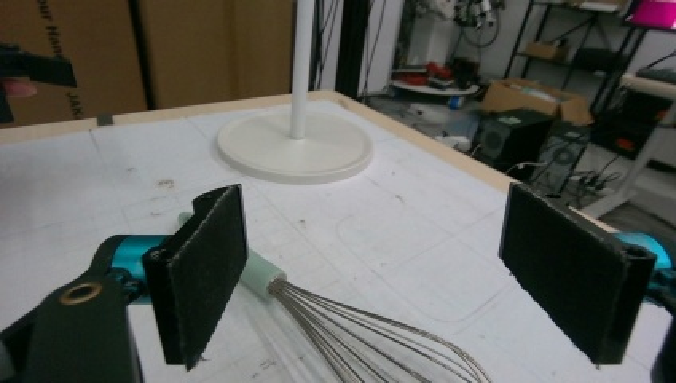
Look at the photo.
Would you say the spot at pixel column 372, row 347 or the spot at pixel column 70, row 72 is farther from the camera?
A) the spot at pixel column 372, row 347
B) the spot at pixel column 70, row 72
B
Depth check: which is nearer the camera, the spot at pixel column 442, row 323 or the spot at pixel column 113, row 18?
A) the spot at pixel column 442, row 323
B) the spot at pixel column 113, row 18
A
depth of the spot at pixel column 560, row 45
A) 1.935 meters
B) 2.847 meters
B
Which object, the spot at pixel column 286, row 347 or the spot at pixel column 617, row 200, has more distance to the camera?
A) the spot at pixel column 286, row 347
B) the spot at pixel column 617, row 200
B
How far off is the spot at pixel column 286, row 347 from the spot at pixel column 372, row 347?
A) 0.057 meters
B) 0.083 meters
A
